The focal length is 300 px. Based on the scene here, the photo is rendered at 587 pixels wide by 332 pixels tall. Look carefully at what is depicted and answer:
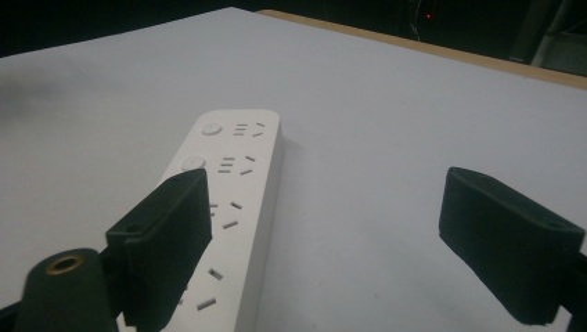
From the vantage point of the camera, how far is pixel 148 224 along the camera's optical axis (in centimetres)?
6.2

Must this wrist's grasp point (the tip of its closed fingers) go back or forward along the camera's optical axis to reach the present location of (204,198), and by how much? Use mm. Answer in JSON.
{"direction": "back", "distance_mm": 26}

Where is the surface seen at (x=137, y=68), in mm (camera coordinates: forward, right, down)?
(423, -219, -138)

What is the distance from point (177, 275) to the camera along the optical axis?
7.2 cm

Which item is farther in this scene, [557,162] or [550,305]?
[557,162]

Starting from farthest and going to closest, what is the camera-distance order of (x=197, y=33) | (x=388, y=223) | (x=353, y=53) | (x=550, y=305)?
(x=197, y=33) → (x=353, y=53) → (x=388, y=223) → (x=550, y=305)

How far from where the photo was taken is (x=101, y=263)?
2.26 inches

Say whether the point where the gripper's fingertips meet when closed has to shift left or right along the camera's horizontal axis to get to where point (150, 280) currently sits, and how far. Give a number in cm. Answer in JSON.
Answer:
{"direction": "left", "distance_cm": 3.7}

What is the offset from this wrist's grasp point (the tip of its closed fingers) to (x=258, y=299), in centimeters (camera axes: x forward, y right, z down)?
(4.0, -2.6, 6.1)

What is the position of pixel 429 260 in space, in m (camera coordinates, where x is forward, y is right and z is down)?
(0.174, 0.079, 0.055)

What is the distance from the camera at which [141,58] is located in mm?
456

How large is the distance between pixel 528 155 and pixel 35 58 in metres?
0.657

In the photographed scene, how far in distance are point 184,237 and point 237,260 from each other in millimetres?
67

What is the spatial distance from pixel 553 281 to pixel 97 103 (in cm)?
40.8

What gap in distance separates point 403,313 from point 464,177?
0.096 m

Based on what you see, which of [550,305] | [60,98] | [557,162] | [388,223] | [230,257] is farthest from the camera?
[60,98]

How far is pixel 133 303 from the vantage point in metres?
0.060

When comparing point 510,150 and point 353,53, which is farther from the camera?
point 353,53

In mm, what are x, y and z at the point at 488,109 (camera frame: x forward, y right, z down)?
(308, 201, -58)

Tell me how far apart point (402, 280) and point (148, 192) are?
0.600ft

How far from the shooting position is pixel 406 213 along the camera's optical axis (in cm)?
20.2

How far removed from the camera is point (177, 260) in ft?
0.235

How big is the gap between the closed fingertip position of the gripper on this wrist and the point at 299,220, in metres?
0.092

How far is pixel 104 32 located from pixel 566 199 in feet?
2.452

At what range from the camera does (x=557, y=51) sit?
0.985 metres

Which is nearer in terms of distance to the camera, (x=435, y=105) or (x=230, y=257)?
(x=230, y=257)

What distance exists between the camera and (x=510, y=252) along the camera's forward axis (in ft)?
0.231
